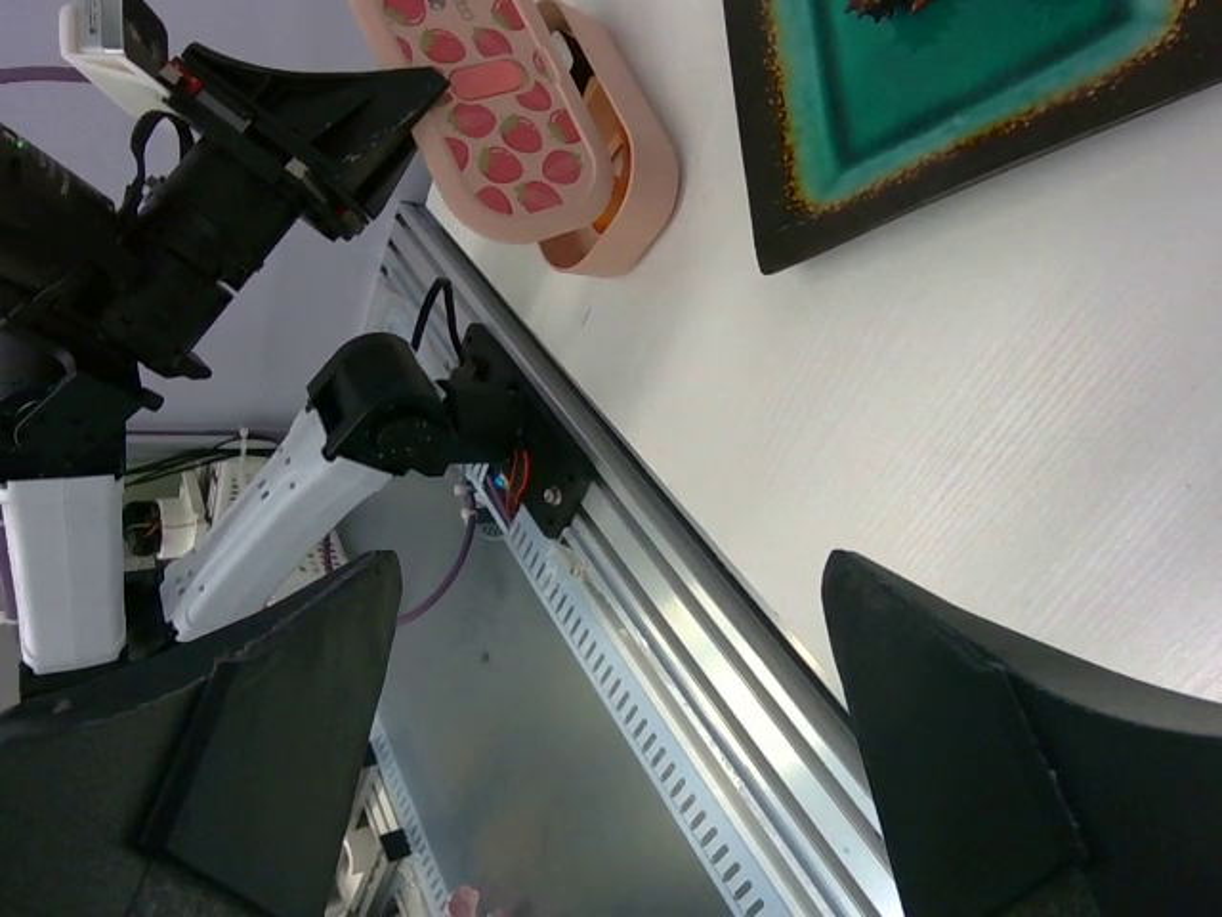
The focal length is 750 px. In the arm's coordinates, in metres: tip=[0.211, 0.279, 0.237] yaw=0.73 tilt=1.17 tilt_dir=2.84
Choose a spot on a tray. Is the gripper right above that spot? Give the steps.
Tray: at (867, 119)
Going straight down, the gripper lands at: (1052, 527)
Error right in the image ≈ -0.067 m
Error up in the image ≈ 0.186 m
Image right, in the arm's axes = (cos(yaw), sin(yaw)) = (cos(0.73), sin(0.73)) = (0.745, 0.667)
Image up, in the arm's axes = (-sin(yaw), cos(yaw)) = (-0.667, 0.745)
Move = error right * image right + error up * image up = -0.067 * (0.745, 0.667) + 0.186 * (-0.667, 0.745) = (-0.174, 0.094) m
Goal = tip + move = (0.211, 0.279) + (-0.174, 0.094) = (0.037, 0.373) m
Length of the move = sqrt((-0.174)^2 + 0.094^2) = 0.198 m
Lined up (within 0.02 m)? 0.198 >= 0.02, so no
